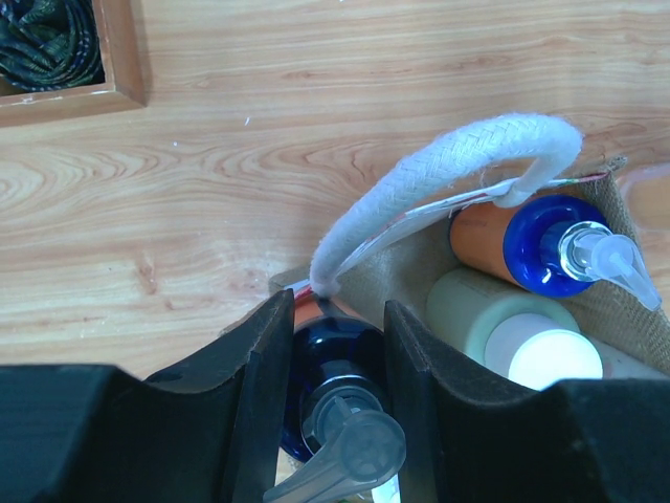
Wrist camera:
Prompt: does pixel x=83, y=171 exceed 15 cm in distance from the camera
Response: yes

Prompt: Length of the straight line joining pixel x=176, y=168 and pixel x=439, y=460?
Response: 34.0 cm

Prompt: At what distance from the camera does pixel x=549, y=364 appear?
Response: 19.9 cm

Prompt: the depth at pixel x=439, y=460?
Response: 6.5 cm

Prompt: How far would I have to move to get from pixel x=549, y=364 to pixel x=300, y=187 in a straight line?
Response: 23.0 cm

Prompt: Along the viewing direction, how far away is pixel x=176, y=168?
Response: 34.7 cm

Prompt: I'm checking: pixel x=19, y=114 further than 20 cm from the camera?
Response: yes

